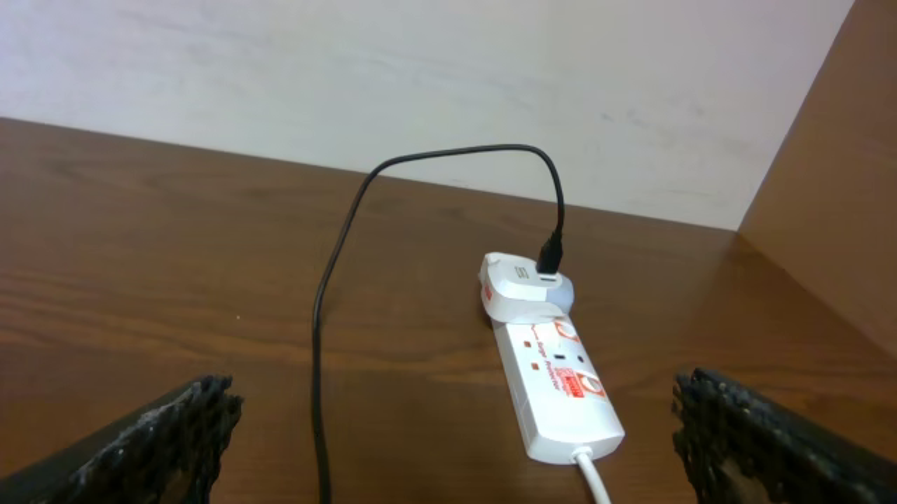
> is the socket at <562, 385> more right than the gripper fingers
yes
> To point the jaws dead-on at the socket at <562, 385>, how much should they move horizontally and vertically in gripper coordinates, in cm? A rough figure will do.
right: 8 cm, then down: 14 cm
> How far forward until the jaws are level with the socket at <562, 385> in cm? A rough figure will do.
17 cm
